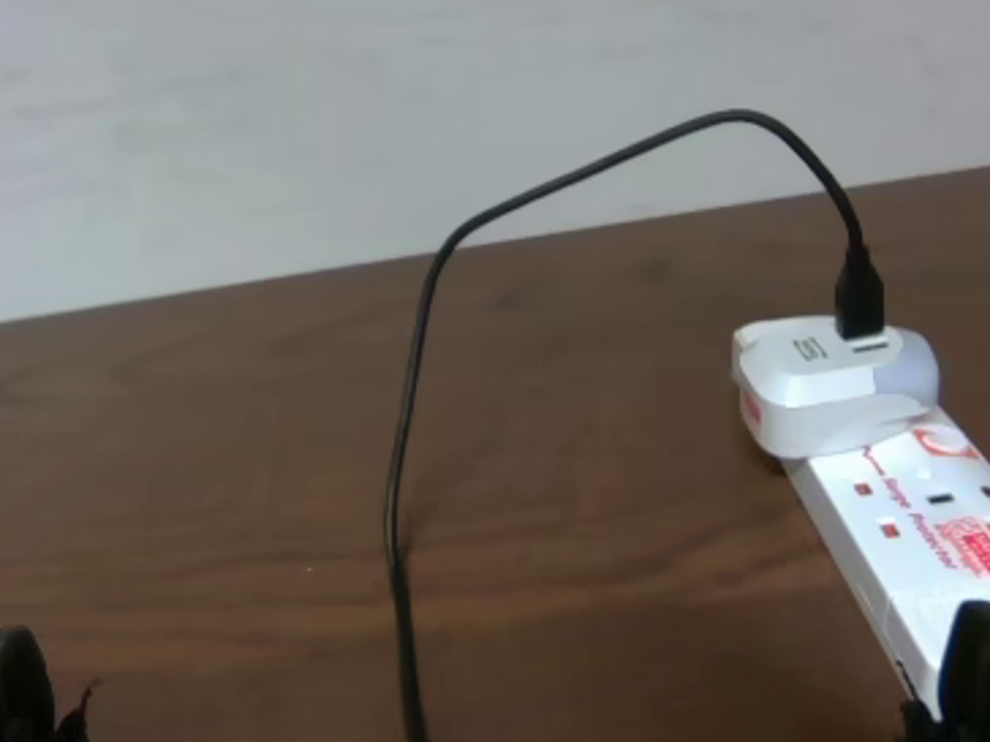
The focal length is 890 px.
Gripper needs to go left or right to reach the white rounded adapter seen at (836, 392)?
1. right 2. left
1
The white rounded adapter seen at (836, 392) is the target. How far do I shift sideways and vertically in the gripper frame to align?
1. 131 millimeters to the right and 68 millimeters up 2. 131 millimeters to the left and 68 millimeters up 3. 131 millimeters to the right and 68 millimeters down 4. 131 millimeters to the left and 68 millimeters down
3
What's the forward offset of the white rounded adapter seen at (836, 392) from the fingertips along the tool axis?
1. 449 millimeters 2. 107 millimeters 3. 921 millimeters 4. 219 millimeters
4
